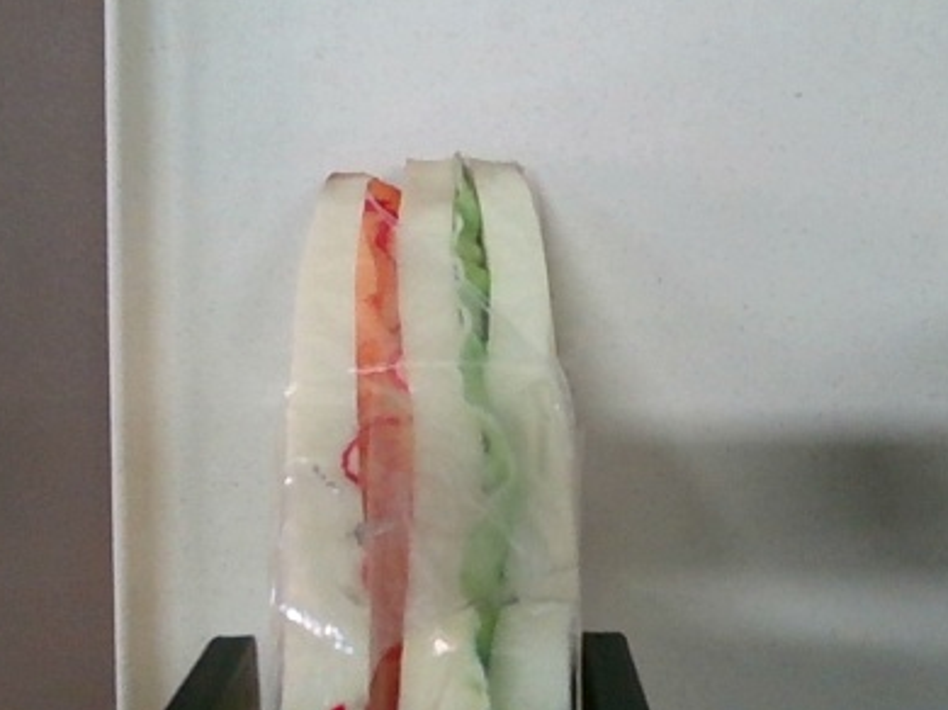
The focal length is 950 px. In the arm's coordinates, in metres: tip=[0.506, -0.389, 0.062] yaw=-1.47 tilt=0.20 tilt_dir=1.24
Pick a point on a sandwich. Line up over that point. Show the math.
Sandwich: at (426, 536)
Where the gripper would land: (408, 632)
Error right in the picture ≈ 0.008 m
Error up in the picture ≈ 0.024 m
Picture right, in the arm's axes = (cos(yaw), sin(yaw)) = (cos(-1.47), sin(-1.47)) = (0.101, -0.995)
Picture up, in the arm's axes = (-sin(yaw), cos(yaw)) = (0.995, 0.101)
Move = error right × picture right + error up × picture up = 0.008 × (0.101, -0.995) + 0.024 × (0.995, 0.101) = (0.025, -0.006) m
New position = tip + move = (0.506, -0.389) + (0.025, -0.006) = (0.531, -0.395) m
Length of the move = √(0.025² + (-0.006)²) = 0.026 m
Already lined up (within 0.02 m)? 0.026 ≥ 0.02, so no
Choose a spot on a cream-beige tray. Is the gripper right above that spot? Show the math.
Cream-beige tray: at (859, 96)
Where the gripper would land: (408, 632)
Error right in the picture ≈ 0.084 m
Error up in the picture ≈ 0.098 m
Picture right, in the arm's axes = (cos(yaw), sin(yaw)) = (cos(-1.47), sin(-1.47)) = (0.101, -0.995)
Picture up, in the arm's axes = (-sin(yaw), cos(yaw)) = (0.995, 0.101)
Move = error right × picture right + error up × picture up = 0.084 × (0.101, -0.995) + 0.098 × (0.995, 0.101) = (0.106, -0.074) m
New position = tip + move = (0.506, -0.389) + (0.106, -0.074) = (0.612, -0.463) m
Length of the move = √(0.106² + (-0.074)²) = 0.129 m
Lined up (within 0.02 m)? 0.129 ≥ 0.02, so no
